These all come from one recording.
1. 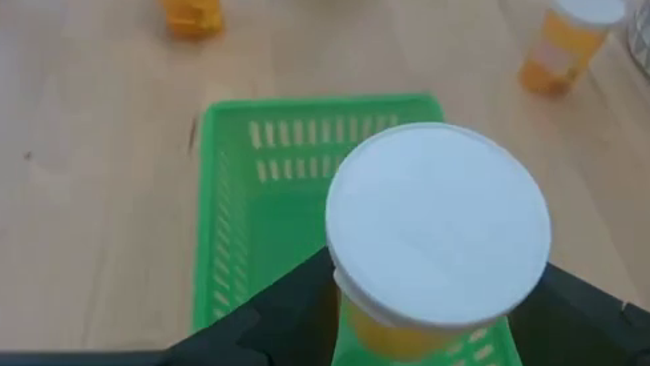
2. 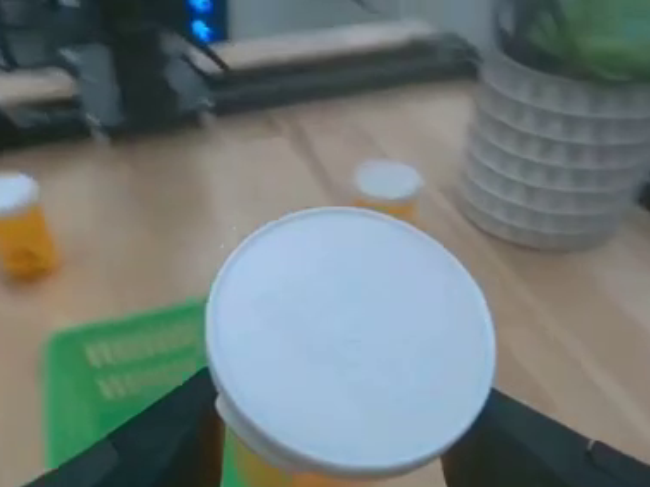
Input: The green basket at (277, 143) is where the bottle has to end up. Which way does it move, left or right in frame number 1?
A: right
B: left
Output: B
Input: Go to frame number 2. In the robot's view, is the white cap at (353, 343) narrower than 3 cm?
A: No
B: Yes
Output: A
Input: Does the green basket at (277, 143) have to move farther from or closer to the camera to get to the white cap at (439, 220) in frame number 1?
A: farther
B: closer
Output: B
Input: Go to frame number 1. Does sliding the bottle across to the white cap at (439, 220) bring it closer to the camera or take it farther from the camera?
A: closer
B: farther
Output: A
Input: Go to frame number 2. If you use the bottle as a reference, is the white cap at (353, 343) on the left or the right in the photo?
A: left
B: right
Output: B
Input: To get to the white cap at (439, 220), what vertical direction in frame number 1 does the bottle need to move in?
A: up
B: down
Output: B
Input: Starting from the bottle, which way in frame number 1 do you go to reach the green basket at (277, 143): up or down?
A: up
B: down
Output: B
